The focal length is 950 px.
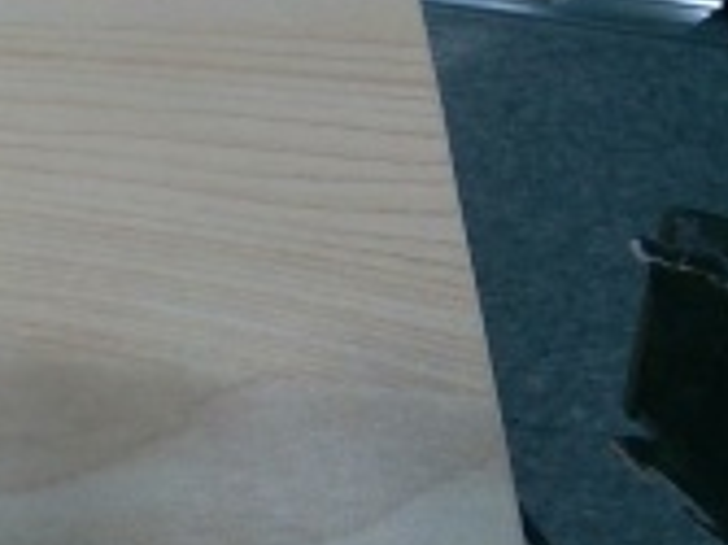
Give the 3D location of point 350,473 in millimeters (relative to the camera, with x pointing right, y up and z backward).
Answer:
(-2, -27, -132)

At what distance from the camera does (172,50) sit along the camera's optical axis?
17.5 centimetres

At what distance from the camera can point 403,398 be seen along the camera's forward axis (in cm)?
14.2

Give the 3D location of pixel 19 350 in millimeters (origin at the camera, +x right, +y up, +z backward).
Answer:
(-49, -11, -129)

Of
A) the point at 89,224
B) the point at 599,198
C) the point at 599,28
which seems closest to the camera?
the point at 89,224

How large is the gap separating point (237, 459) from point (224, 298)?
2.6 cm

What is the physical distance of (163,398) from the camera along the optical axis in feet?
0.429

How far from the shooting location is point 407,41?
0.193 m

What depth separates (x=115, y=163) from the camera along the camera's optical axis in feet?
0.507

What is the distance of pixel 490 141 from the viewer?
3.504 ft

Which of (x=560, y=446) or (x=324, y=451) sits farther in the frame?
(x=560, y=446)

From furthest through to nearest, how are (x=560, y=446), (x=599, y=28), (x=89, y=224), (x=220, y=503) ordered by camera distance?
(x=599, y=28) > (x=560, y=446) > (x=89, y=224) > (x=220, y=503)

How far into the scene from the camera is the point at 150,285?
14.2 cm

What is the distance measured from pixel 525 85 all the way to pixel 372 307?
1028 millimetres

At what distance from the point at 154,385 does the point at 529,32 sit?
44.69 inches

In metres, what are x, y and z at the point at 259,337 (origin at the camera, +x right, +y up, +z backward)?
(-0.016, -0.010, -0.141)

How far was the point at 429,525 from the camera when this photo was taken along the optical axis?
0.131 m

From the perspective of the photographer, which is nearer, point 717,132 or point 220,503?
point 220,503

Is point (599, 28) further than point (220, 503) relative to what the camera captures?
Yes

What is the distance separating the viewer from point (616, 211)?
1.049 m

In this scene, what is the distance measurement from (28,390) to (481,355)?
67 millimetres

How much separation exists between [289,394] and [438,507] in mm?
25

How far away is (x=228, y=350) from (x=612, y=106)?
107.2 cm
